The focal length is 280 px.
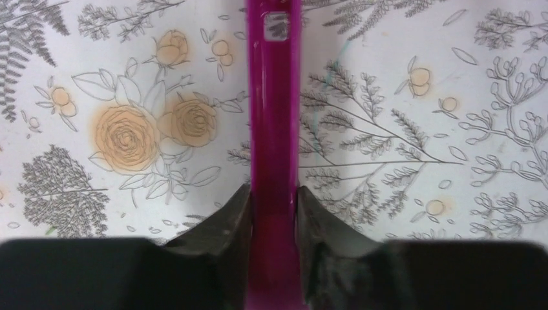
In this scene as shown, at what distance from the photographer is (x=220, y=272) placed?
60 mm

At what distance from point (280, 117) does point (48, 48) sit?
0.135 metres

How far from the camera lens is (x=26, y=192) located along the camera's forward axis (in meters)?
0.172

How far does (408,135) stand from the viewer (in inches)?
5.62

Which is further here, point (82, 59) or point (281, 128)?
point (82, 59)

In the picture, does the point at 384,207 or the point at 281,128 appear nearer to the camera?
the point at 281,128

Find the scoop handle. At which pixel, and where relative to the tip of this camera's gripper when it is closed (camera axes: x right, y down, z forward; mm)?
[273,97], offset (-1, -46, -20)

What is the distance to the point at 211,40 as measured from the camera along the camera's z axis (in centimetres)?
14.3

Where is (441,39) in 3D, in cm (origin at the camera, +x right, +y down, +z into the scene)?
(7.9, -5.7, 13.2)

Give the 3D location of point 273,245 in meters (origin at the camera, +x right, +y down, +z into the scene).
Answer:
(-0.001, 0.042, 0.135)

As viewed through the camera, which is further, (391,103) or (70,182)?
(70,182)

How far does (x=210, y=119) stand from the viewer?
0.151m

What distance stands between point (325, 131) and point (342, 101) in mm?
17

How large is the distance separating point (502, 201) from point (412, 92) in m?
0.075

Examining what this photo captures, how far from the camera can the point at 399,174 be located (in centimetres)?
14.8

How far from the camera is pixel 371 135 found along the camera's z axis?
14.5 centimetres

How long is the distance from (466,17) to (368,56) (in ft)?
0.154

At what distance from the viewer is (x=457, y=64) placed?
134 mm
